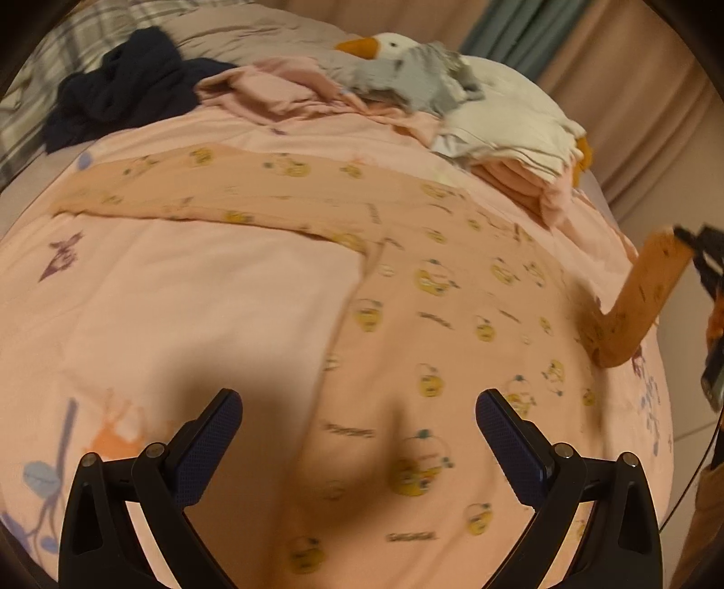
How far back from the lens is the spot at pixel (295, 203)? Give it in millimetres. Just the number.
235
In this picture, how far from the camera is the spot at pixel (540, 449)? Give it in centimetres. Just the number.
6.3
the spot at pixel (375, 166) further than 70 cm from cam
no
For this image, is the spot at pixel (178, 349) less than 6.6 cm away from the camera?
no
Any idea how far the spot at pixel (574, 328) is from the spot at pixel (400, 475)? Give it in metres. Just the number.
0.325
